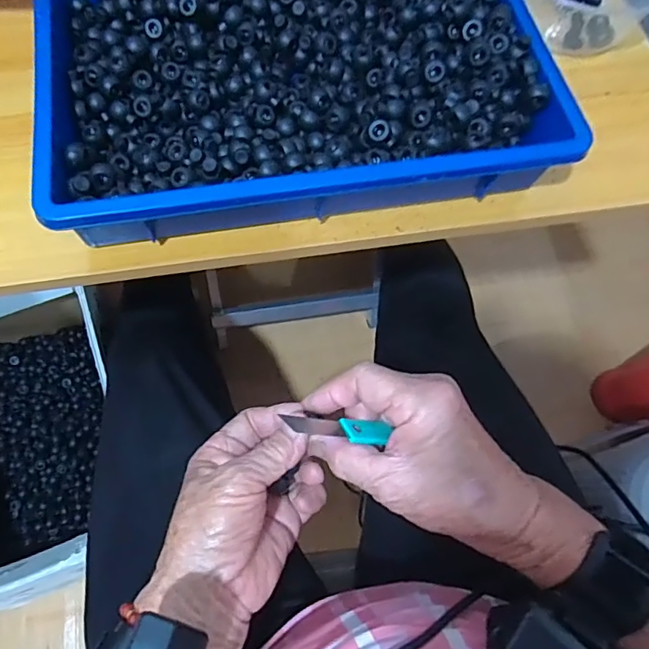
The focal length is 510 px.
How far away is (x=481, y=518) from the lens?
276 mm

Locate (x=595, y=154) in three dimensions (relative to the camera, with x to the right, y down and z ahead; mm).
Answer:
(216, -136, 435)

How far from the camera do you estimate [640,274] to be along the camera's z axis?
102.2 cm

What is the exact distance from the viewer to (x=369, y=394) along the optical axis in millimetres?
293

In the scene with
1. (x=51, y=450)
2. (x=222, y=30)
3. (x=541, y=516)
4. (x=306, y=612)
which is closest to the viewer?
(x=541, y=516)

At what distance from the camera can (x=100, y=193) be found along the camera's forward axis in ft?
1.085

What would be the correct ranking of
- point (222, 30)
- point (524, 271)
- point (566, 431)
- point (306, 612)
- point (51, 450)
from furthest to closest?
point (524, 271)
point (566, 431)
point (51, 450)
point (222, 30)
point (306, 612)

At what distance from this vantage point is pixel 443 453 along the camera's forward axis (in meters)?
0.276

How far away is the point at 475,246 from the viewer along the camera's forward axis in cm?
101.0

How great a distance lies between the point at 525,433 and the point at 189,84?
1.400 ft

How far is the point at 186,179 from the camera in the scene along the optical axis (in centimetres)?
34.3

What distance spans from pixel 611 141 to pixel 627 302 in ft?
2.119

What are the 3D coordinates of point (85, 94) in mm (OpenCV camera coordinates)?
(-181, -175, 377)

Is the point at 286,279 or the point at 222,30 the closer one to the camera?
the point at 222,30

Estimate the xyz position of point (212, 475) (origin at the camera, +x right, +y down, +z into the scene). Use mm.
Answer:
(-65, 87, 290)

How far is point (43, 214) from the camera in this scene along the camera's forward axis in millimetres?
304

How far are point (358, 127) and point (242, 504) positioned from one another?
0.869 feet

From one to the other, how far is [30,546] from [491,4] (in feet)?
2.710

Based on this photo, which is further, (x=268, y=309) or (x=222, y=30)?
(x=268, y=309)

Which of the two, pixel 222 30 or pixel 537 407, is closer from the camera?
pixel 222 30

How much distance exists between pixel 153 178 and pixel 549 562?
331 millimetres

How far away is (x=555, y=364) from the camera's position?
0.948 m

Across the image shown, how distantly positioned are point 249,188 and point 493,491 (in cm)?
23.8
